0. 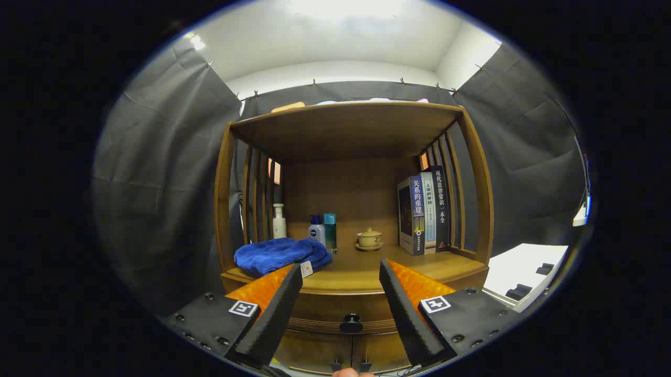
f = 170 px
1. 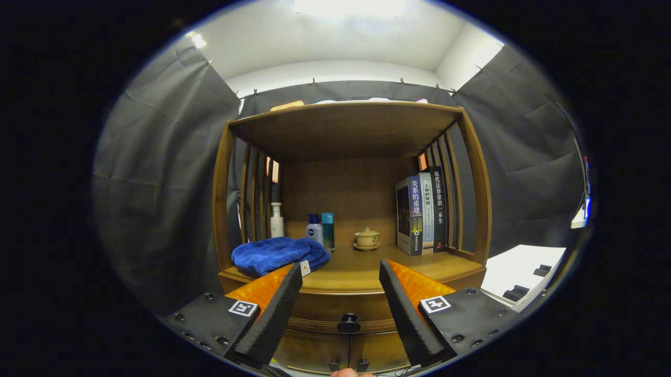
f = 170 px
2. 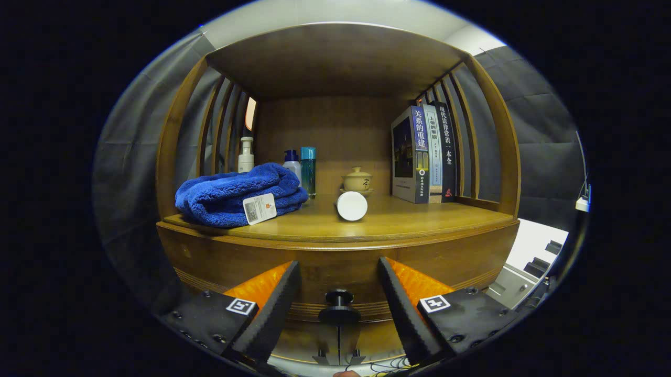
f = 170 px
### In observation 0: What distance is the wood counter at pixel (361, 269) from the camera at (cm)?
35.6

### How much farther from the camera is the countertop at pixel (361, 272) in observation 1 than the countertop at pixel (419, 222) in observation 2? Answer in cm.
13.5

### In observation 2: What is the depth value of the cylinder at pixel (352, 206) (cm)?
20.7

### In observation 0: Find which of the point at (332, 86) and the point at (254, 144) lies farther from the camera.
point at (332, 86)

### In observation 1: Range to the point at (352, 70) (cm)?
116.1

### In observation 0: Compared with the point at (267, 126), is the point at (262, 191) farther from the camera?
yes

